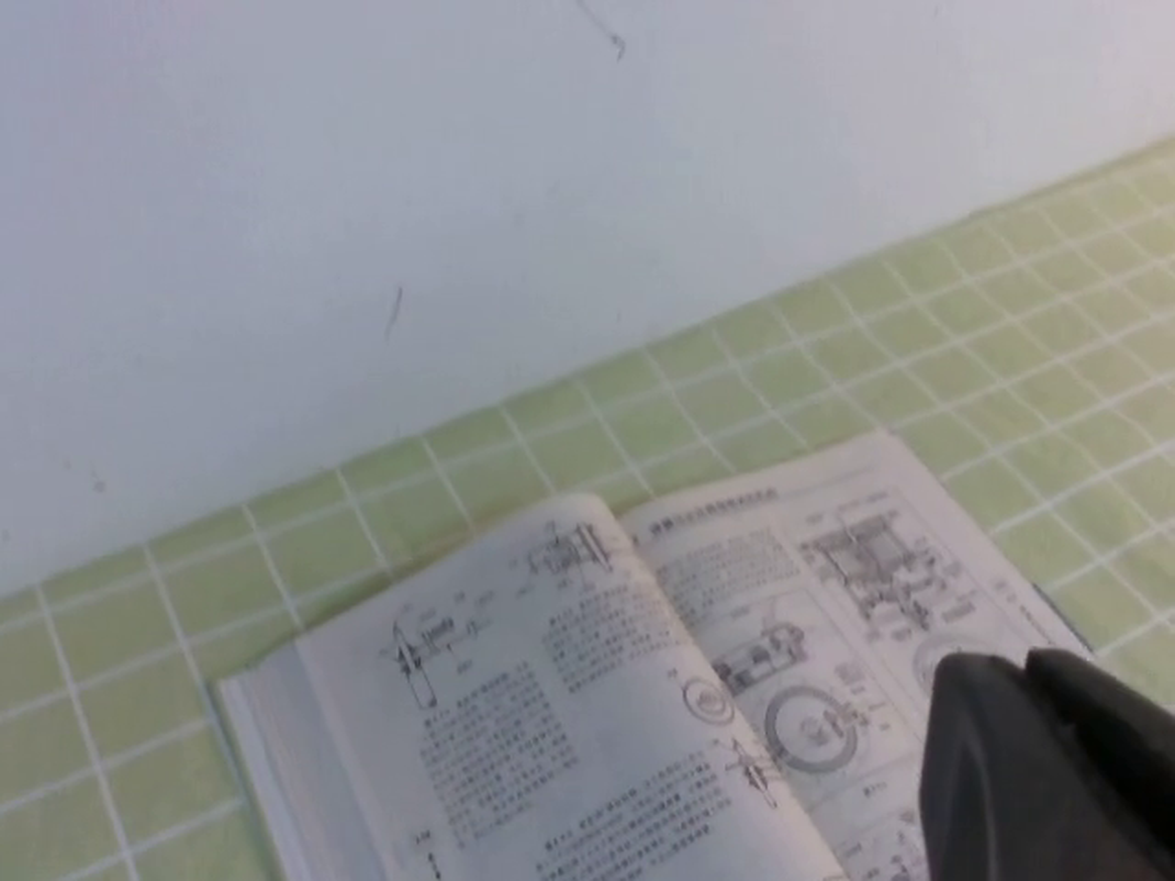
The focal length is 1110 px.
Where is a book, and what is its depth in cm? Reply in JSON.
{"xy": [674, 689], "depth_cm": 47.9}
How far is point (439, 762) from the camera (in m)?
0.466
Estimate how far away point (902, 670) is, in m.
0.525
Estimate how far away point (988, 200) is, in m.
0.824
